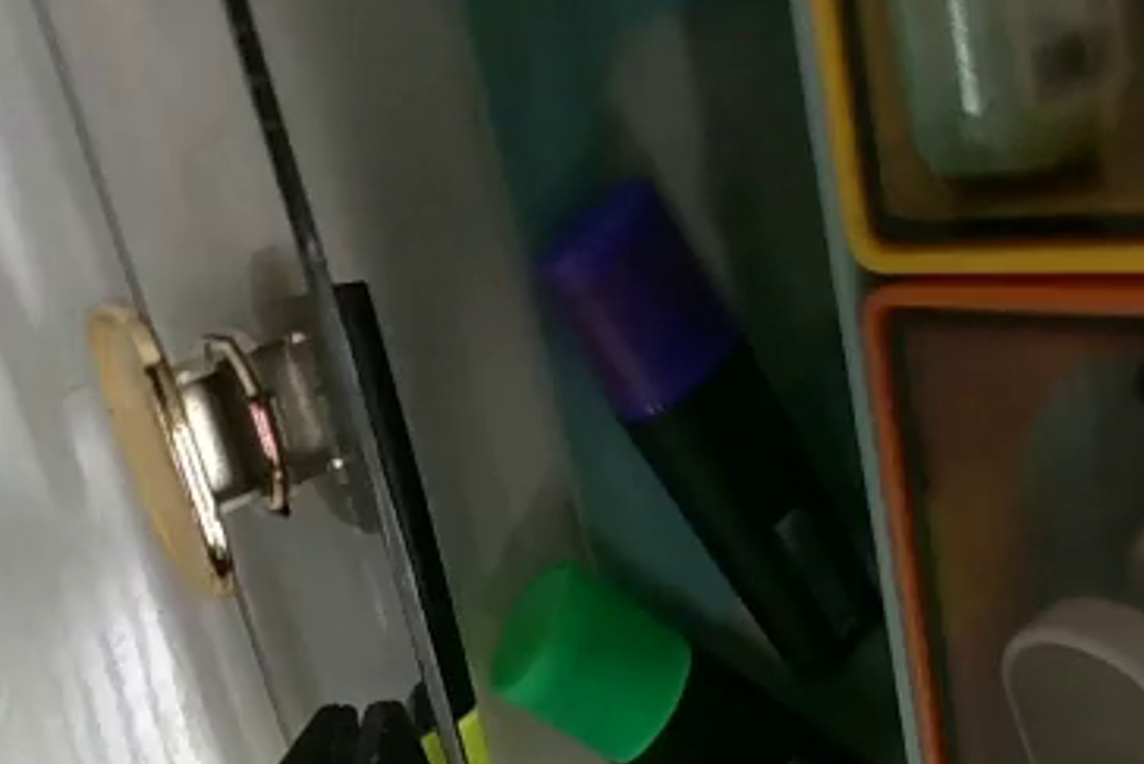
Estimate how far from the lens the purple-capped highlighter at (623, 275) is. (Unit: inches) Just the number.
8.0
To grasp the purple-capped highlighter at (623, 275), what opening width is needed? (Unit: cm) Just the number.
2.3
